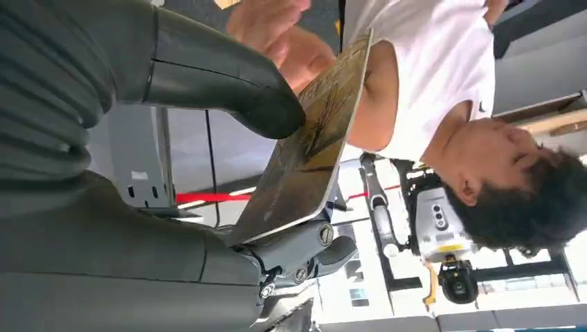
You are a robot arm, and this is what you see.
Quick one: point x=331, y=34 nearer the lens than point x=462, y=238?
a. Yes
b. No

b.

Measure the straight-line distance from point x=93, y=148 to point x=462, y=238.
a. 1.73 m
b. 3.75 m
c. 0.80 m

a.

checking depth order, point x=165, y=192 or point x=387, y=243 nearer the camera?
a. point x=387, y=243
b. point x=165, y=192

b.

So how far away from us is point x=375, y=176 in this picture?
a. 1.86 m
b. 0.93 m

a.

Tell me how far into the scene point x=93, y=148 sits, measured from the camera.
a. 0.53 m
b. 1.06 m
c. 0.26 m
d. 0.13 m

b.

